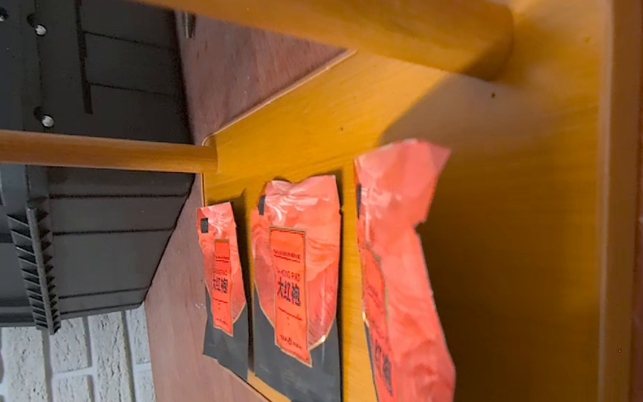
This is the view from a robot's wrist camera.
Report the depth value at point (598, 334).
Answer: roughly 7.7 centimetres
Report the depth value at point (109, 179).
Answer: roughly 38.4 centimetres
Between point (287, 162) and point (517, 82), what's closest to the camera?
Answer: point (517, 82)
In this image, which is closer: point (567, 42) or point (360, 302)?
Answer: point (567, 42)
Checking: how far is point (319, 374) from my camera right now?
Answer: roughly 17.9 centimetres
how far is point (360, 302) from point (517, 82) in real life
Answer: roughly 8.3 centimetres
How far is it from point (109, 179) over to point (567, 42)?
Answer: roughly 35.2 centimetres
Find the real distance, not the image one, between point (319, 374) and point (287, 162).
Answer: roughly 8.2 centimetres
